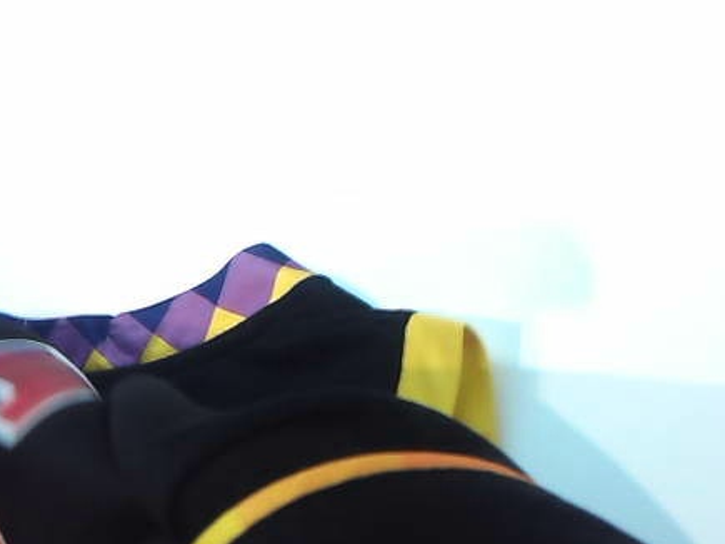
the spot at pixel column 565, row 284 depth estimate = 216 mm
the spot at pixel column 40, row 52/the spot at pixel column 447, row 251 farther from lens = The spot at pixel column 40, row 52
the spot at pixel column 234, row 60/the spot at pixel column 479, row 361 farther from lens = The spot at pixel column 234, row 60
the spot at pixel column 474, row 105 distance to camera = 240 mm
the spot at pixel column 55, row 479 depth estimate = 197 mm
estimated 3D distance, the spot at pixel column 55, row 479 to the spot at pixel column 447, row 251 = 128 mm
